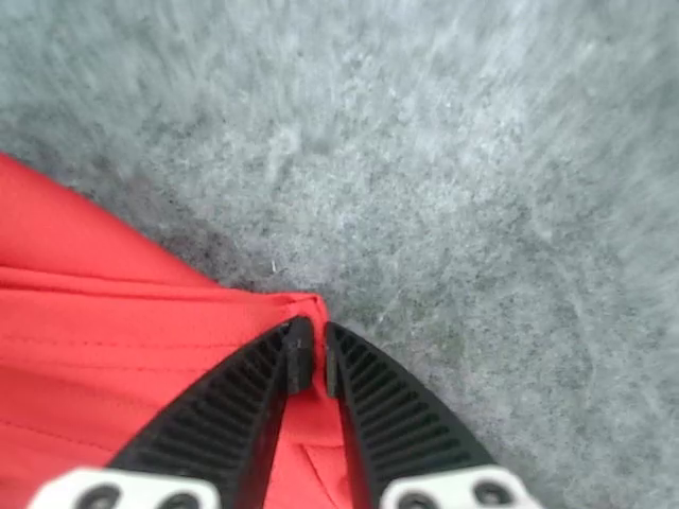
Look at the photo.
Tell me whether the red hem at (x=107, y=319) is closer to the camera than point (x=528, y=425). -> Yes.
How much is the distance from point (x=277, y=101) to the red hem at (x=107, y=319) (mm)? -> 68 mm.
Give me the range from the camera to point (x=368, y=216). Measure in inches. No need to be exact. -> 5 in.
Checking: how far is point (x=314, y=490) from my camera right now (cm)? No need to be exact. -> 14 cm.
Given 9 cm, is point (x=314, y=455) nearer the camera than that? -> No.
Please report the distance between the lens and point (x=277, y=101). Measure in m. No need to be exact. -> 0.11 m.
